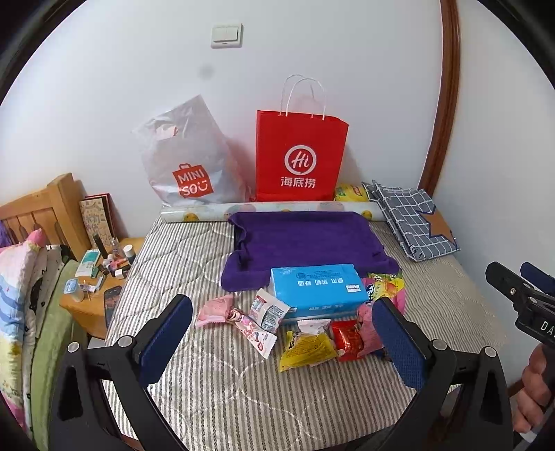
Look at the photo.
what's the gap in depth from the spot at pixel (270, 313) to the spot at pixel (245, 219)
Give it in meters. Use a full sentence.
The camera's distance to the spot at pixel (245, 219) is greater than its distance to the spot at pixel (270, 313) by 0.228m.
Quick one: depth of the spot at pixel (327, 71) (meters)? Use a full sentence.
The spot at pixel (327, 71) appears at a camera distance of 0.491m.
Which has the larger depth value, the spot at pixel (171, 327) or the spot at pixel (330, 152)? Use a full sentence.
Of the spot at pixel (171, 327) and the spot at pixel (330, 152), the one farther from the camera is the spot at pixel (330, 152).
